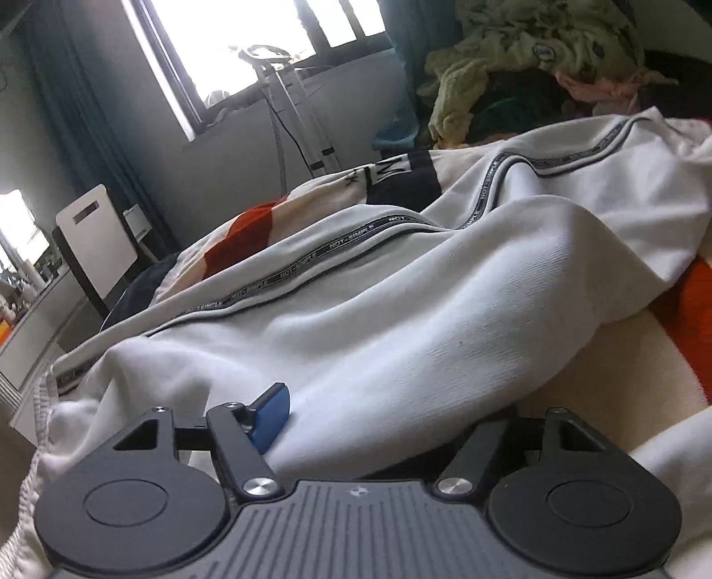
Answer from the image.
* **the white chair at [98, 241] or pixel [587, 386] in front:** Pixel [587, 386].
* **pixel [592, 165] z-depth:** 271 mm.
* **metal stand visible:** True.
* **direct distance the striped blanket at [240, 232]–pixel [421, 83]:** 1128 mm.
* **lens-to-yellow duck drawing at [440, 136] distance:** Not in the image.
